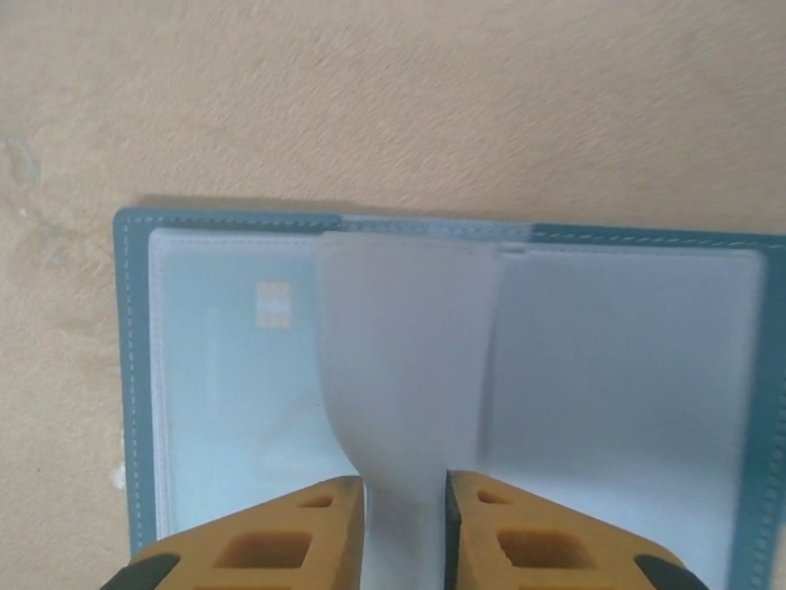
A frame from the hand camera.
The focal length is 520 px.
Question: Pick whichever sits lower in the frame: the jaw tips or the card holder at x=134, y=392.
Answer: the jaw tips

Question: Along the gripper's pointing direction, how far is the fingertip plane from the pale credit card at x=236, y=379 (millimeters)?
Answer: 40 millimetres

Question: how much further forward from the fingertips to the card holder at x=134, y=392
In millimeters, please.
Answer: 43 millimetres

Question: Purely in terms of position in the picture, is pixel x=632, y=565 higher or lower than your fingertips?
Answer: lower

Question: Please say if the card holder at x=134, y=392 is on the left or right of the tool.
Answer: left

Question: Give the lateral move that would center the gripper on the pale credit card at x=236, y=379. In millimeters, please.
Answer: left by 43 millimetres

